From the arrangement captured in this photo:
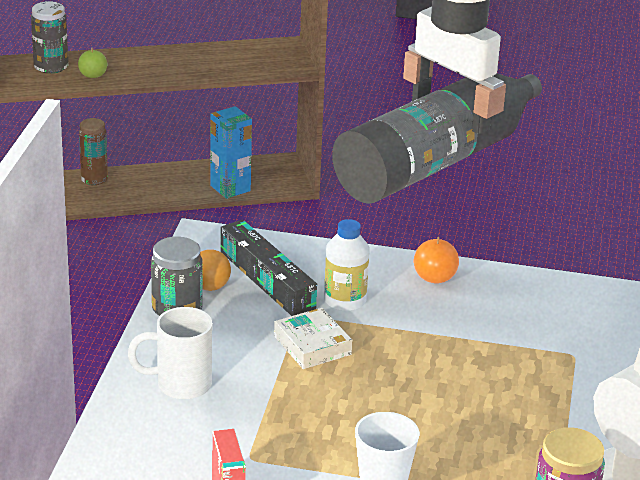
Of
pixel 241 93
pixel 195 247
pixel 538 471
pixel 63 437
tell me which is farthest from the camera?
pixel 241 93

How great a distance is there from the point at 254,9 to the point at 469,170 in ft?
3.328

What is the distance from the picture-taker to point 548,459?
6.115ft

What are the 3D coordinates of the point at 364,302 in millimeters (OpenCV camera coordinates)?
(61, 85, 2337)

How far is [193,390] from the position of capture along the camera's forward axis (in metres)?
2.144

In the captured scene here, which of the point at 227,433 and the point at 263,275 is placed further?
the point at 263,275

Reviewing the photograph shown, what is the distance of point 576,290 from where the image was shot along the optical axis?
2.387m

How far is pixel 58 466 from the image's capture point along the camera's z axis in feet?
6.664

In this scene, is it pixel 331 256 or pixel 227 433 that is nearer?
pixel 227 433

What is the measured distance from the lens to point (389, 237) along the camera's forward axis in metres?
3.821

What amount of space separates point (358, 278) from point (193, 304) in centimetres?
22.4

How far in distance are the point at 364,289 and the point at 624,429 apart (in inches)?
20.23

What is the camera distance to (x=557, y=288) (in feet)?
7.838

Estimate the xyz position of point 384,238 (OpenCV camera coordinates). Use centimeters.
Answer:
(14.4, -0.3, 381.7)

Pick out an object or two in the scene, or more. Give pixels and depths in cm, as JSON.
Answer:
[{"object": "bottle", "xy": [423, 137], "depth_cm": 197.0}, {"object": "box", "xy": [312, 338], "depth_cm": 222.3}]

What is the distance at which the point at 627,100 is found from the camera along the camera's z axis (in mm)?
4418

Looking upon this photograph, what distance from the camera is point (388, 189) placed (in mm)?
1948

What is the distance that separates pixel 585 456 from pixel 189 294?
2.087 feet
